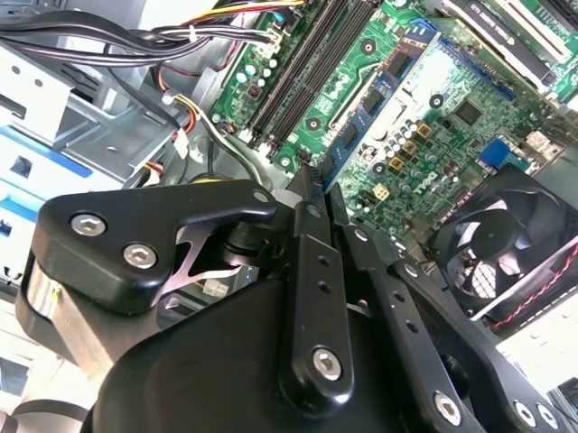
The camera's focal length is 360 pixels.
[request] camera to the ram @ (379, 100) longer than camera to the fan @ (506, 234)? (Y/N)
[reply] N
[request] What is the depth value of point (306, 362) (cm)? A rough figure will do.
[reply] It's roughly 6 cm from the lens.
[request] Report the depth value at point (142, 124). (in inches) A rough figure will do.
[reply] Maybe 9 in.
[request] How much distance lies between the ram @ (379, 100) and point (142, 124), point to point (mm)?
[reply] About 163 mm.
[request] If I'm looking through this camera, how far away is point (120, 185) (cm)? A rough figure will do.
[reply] 19 cm, roughly.
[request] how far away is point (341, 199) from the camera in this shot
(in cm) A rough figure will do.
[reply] Close to 15 cm.
